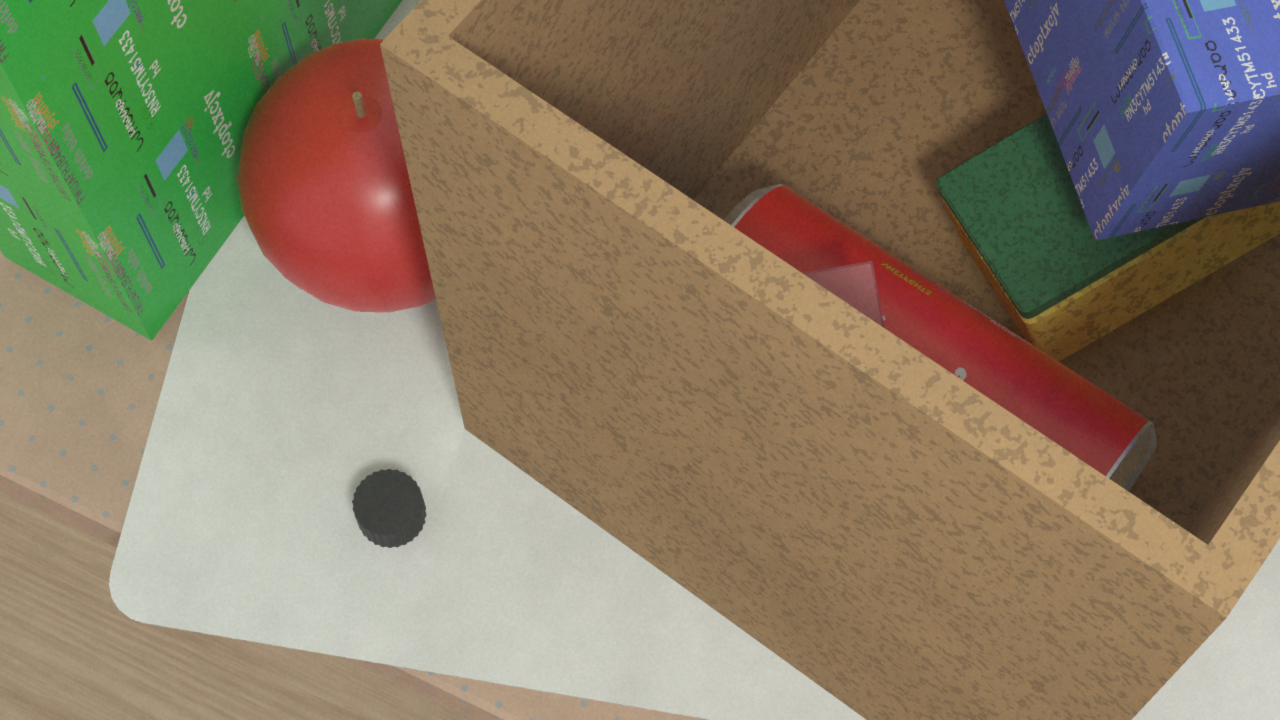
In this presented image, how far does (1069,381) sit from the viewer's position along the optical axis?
22.84 inches

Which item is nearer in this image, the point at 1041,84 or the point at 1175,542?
the point at 1175,542

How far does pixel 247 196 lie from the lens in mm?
604

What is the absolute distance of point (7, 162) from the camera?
0.56 m

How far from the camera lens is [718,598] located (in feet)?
1.96

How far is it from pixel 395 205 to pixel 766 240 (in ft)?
0.34

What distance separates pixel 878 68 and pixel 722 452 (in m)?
0.22

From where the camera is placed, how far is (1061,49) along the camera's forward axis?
56.5 centimetres

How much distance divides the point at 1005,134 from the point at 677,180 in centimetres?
11.2

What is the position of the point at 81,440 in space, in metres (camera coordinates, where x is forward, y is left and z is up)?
(0.632, 0.168, -0.024)

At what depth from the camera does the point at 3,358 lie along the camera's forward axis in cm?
64.2

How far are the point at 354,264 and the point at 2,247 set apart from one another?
0.12m

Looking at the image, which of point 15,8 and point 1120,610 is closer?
point 1120,610

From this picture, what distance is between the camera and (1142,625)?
1.349 feet

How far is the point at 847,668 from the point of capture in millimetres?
569

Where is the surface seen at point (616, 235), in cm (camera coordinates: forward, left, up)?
(42.8, 0.5, 2.5)

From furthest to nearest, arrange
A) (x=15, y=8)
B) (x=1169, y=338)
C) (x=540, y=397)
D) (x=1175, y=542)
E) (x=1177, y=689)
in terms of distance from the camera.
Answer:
(x=1169, y=338) → (x=1177, y=689) → (x=540, y=397) → (x=15, y=8) → (x=1175, y=542)
